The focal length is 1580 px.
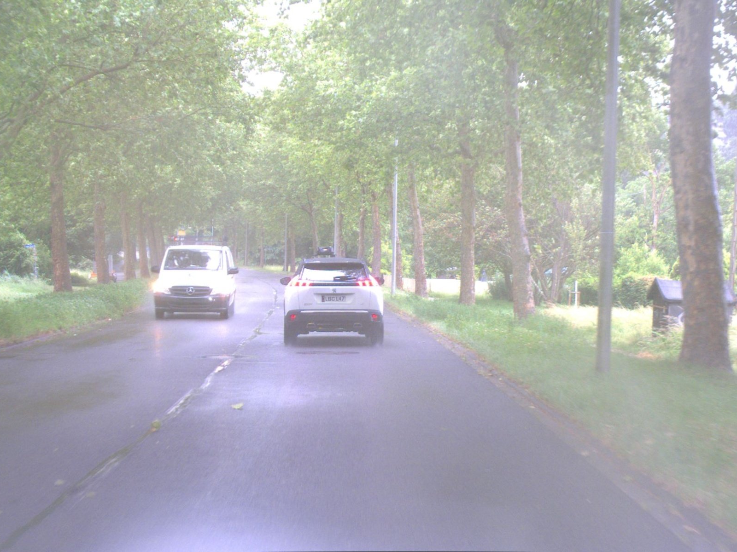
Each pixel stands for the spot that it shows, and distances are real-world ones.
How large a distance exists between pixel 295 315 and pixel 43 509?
1720cm

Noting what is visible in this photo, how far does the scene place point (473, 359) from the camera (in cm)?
2416

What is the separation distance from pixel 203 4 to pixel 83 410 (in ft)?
82.5

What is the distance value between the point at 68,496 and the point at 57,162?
50663 mm

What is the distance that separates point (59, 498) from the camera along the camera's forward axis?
10062 millimetres

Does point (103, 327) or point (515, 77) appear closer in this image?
point (103, 327)

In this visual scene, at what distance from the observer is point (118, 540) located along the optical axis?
8.48 metres

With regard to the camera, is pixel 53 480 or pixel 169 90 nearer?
pixel 53 480

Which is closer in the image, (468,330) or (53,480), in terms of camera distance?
(53,480)

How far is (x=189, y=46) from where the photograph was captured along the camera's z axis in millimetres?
39100

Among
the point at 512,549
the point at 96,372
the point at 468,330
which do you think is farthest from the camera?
the point at 468,330

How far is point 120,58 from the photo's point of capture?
40.0 meters

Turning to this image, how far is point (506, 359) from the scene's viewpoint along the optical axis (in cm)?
2241

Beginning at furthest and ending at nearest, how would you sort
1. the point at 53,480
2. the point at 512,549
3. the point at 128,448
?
the point at 128,448 → the point at 53,480 → the point at 512,549

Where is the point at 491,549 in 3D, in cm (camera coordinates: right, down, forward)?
(65, 144, 838)

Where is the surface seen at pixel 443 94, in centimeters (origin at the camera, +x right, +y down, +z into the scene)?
(196, -468, 4099)

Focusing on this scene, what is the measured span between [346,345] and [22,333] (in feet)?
19.0

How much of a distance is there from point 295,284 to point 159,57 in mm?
12318

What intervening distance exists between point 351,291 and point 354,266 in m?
0.56

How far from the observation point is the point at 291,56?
49393 millimetres

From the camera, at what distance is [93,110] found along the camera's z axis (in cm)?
4741

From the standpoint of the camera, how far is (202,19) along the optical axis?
3961 centimetres

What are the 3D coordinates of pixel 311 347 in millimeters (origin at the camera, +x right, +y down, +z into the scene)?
(-964, 1217, 26825)
